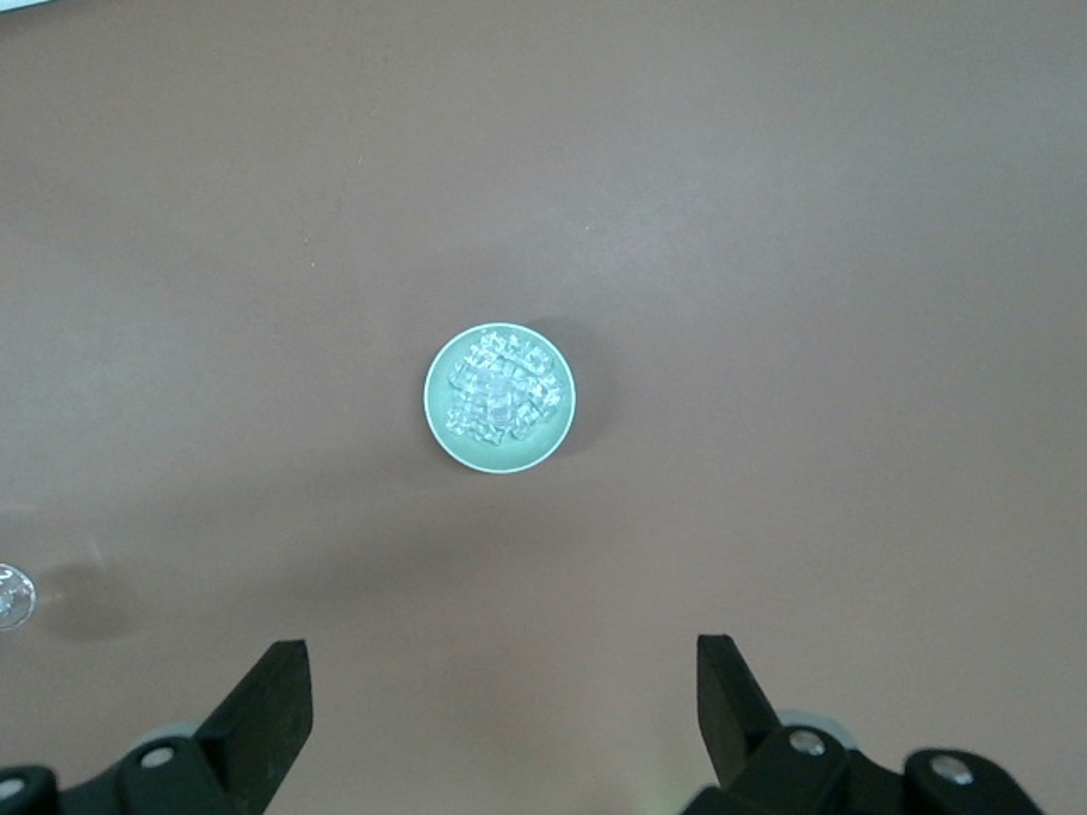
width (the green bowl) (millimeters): 137
